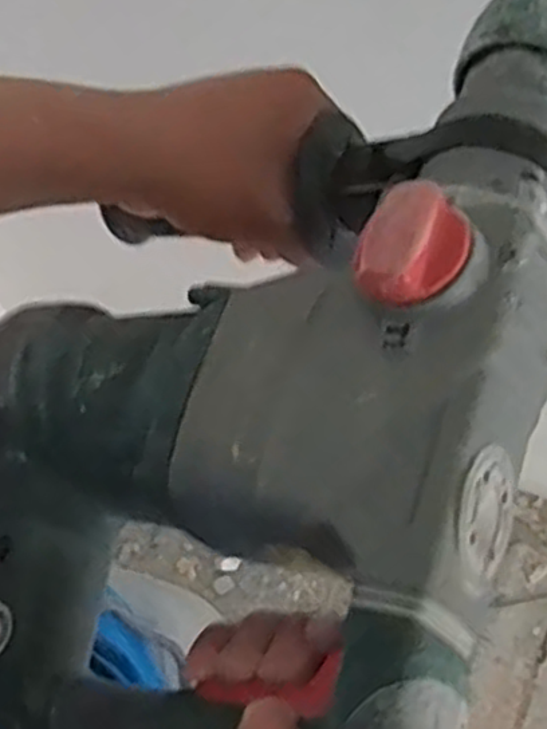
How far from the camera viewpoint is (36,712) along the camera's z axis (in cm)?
30.6

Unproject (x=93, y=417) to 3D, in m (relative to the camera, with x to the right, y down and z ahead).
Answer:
(-0.067, 0.021, 0.344)

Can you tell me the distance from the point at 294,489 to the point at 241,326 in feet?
0.220

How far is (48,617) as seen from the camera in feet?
1.112

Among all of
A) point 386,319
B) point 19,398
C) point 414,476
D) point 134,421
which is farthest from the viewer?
point 19,398

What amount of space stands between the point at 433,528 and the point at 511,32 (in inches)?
8.15

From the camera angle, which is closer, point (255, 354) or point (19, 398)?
point (255, 354)

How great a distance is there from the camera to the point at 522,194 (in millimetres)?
308

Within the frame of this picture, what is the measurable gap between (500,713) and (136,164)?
3.862ft

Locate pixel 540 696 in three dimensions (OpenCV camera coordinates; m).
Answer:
(0.411, 0.511, 1.300)

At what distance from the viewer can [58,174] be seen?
0.376 metres

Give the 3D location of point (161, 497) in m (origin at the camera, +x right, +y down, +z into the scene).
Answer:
(-0.040, 0.048, 0.322)

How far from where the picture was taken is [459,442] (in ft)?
0.892

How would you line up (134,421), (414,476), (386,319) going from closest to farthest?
(414,476) → (386,319) → (134,421)

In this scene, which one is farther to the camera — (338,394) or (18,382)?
(18,382)

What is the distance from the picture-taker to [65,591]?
1.130 feet

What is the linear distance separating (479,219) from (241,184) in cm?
11.3

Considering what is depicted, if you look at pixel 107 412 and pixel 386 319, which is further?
pixel 107 412

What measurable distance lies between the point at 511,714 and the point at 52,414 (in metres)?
1.164

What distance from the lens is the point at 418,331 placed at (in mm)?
293

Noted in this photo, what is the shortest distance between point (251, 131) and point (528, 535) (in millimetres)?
1134

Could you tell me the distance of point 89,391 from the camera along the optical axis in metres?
0.350

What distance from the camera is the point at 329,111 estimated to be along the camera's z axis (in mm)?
395
